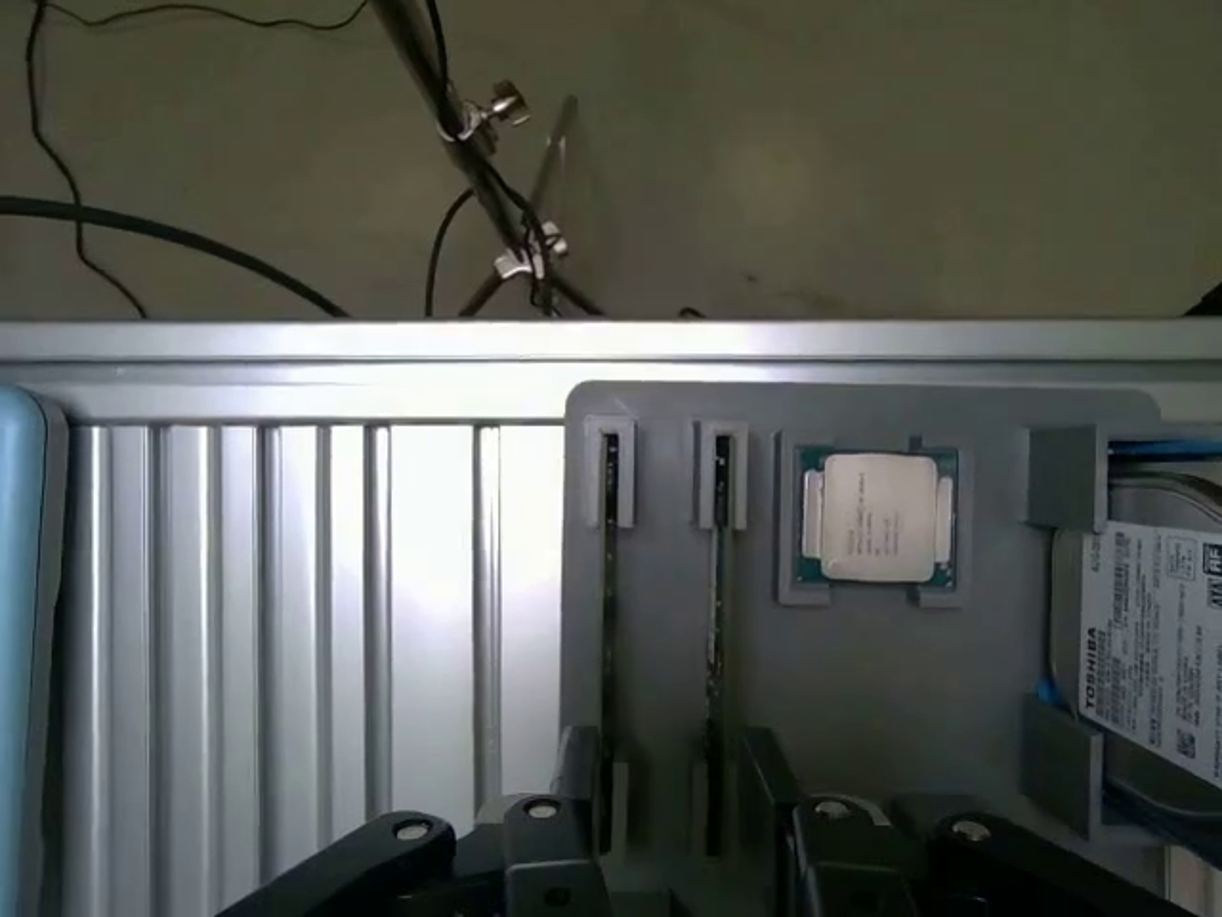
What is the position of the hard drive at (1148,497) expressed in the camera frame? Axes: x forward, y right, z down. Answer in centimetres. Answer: (20.8, 15.1, 0.8)
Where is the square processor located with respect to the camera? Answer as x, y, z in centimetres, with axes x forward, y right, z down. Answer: (24.7, 8.8, 1.6)
